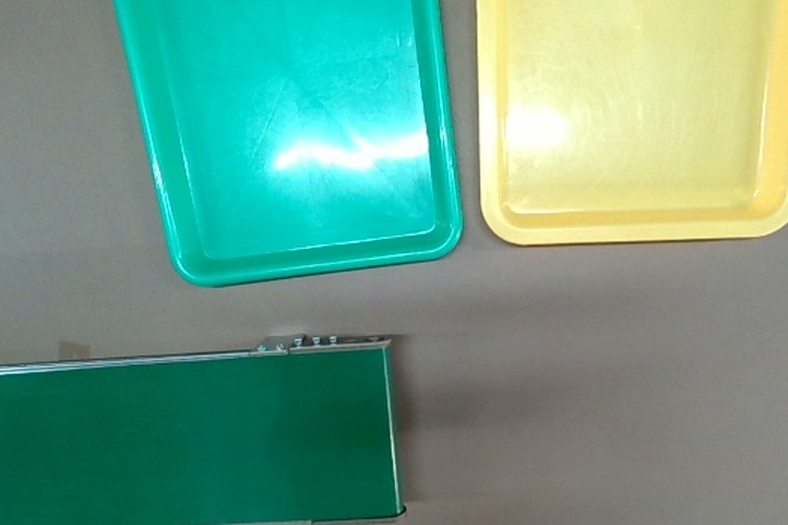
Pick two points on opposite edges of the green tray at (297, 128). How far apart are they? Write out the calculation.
Real size ≈ 25.0 cm
Edge pixels: (146, 140), (447, 106)
Apparent size = √((447 − 146)² + (140 − 106)²) = 303 px
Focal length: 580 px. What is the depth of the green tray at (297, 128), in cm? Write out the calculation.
Distance = focal length × real size / apparent size = 580 × 25.0 / 303 = 47.9 cm
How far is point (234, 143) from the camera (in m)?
0.499
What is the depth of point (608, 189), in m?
0.500
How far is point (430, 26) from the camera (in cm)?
45.5
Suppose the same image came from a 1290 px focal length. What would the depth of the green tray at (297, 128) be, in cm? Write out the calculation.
Distance = focal length × real size / apparent size = 1290 × 25.0 / 303 = 106.4 cm
